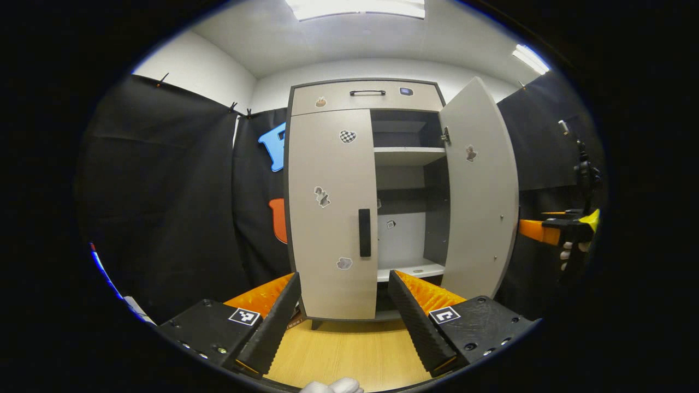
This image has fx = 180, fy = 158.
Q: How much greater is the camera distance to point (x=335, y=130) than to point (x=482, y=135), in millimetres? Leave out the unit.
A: 207
